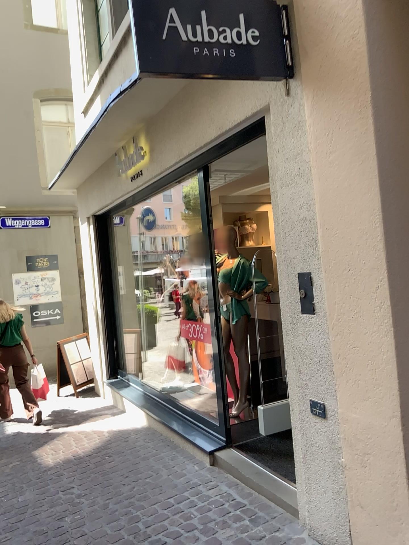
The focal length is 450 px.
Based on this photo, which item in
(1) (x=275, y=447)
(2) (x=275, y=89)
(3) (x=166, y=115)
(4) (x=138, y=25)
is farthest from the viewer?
(3) (x=166, y=115)

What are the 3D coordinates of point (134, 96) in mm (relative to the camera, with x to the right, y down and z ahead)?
(-504, -1241, 3221)

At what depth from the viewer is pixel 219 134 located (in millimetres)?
2914

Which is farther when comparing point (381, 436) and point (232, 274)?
point (232, 274)

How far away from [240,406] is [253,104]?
8.89ft

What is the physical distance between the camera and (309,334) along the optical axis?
2.26 m

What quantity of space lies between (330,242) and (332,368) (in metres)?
0.59

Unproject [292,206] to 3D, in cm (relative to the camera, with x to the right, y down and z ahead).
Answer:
(44, -32, 229)

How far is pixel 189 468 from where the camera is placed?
3.41 meters

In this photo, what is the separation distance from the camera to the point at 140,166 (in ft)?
13.3

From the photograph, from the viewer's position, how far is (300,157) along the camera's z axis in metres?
2.19

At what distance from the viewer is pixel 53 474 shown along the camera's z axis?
3664 mm

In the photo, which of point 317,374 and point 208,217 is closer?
point 317,374

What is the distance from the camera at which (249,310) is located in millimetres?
4156

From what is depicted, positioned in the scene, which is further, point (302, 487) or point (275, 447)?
point (275, 447)

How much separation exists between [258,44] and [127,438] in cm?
354

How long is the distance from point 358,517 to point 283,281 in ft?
3.76

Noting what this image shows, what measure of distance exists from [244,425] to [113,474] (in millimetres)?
1115

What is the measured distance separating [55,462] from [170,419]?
1121 mm

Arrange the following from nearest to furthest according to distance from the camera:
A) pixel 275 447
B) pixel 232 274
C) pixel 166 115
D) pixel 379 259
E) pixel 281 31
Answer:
1. pixel 379 259
2. pixel 281 31
3. pixel 275 447
4. pixel 166 115
5. pixel 232 274

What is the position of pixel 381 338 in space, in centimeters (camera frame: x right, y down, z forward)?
(70, 27, 180)

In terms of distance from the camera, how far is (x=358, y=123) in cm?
180

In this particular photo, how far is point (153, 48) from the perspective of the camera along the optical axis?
6.42 ft
